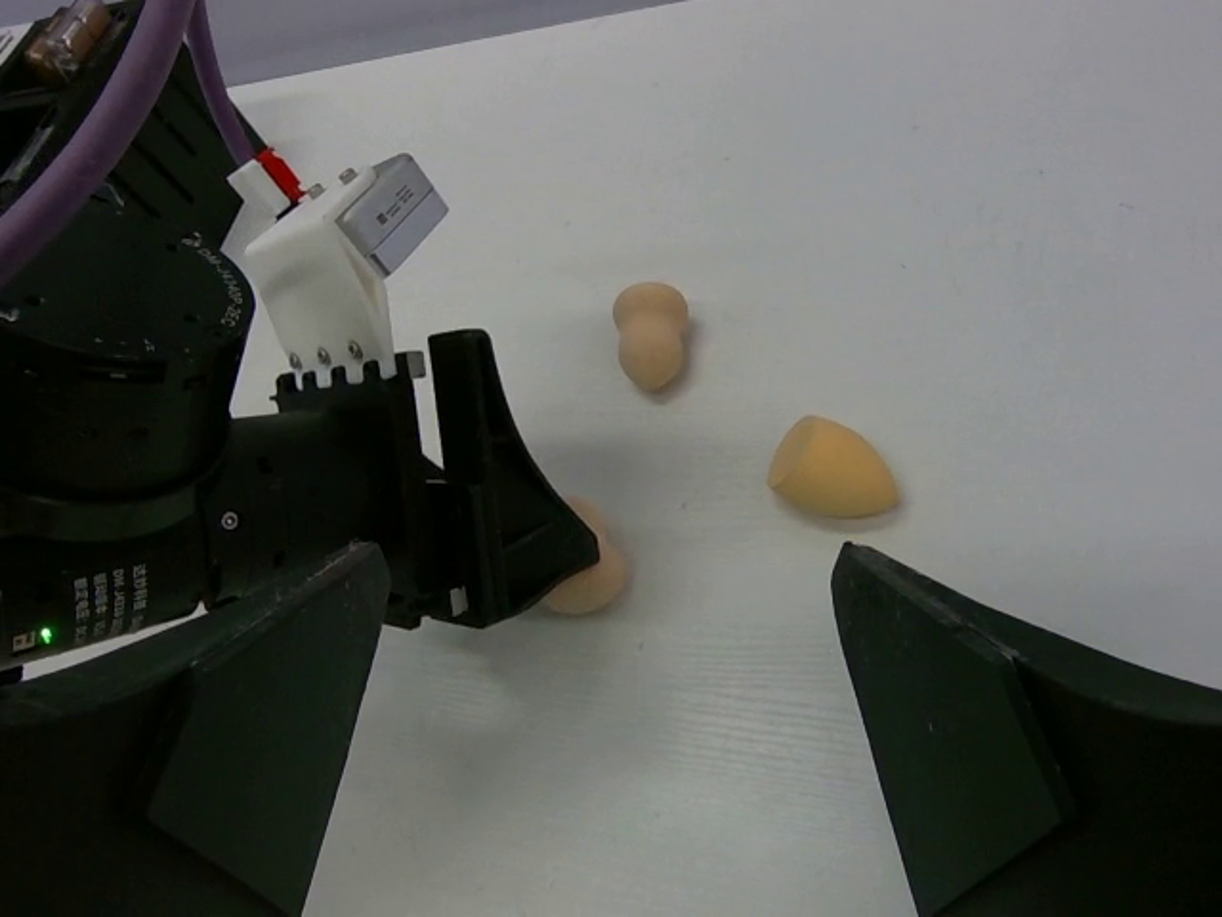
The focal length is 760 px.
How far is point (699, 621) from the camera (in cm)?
32.6
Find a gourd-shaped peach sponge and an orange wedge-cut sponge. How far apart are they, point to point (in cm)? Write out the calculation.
Gourd-shaped peach sponge: at (652, 337), depth ≈ 37.0 cm
Orange wedge-cut sponge: at (831, 470), depth ≈ 30.6 cm
Gap across the image ≈ 9.4 cm
Depth gap = 37.0 - 30.6 = 6.4 cm
Distance = sqrt(gap across the image^2 + depth gap^2) = sqrt(9.4^2 + 6.4^2) = 11.4 cm
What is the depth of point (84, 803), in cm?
6.6
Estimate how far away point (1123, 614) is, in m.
0.282
